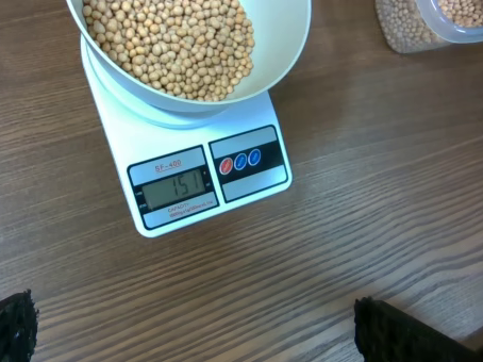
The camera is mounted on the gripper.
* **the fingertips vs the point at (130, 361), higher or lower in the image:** higher
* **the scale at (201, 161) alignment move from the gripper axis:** left 3 mm and down 35 mm
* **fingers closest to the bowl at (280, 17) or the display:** the display
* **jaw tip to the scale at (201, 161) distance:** 211 mm
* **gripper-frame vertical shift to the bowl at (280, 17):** up 77 mm
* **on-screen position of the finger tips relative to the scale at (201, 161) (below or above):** below
